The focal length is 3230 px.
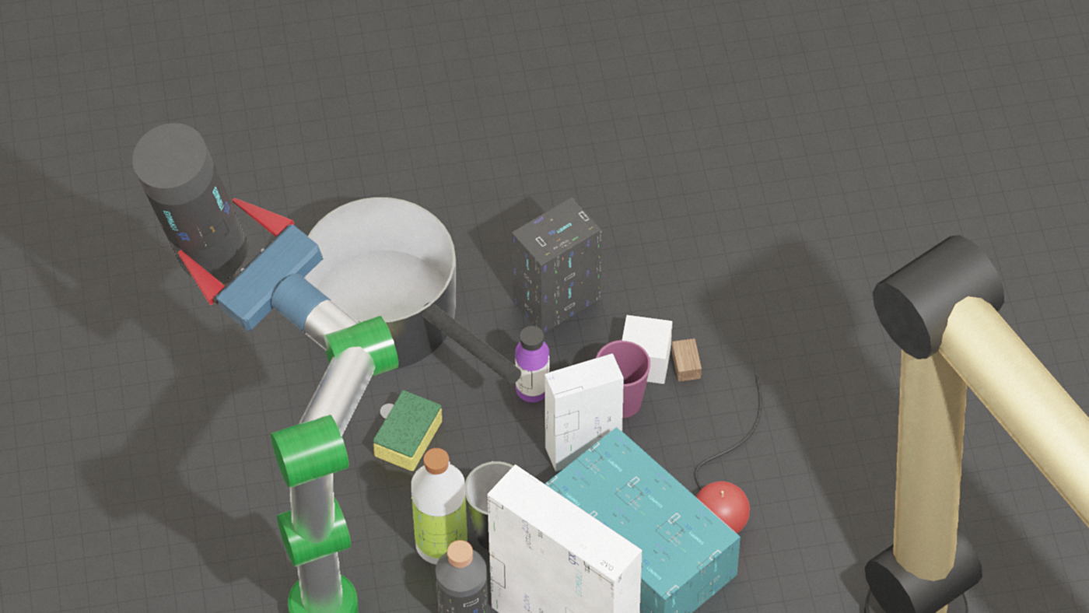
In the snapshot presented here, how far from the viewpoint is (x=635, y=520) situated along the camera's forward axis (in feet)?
13.086

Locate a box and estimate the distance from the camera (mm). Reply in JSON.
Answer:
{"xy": [556, 264], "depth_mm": 4155}

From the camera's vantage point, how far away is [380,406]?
4199 mm

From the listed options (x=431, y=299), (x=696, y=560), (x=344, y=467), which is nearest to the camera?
(x=344, y=467)

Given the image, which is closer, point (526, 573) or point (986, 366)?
point (986, 366)

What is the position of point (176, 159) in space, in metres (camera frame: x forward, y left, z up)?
(3.768, 0.430, 0.171)

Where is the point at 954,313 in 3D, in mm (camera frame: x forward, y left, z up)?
(3455, -439, -8)

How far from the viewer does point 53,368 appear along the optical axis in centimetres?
423.6

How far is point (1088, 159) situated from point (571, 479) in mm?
916

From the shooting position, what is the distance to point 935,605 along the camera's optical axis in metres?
3.881

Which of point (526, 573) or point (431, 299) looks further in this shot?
point (431, 299)

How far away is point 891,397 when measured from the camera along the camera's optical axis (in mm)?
4203

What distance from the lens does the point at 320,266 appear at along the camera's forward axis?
428.7cm

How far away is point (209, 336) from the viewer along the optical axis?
4263 millimetres

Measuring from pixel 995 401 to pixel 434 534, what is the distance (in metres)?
0.860

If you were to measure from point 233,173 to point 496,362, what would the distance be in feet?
1.841

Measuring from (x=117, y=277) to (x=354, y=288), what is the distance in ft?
1.043

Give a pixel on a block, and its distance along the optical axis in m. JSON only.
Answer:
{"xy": [652, 341], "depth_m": 4.183}

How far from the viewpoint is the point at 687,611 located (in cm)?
400.9
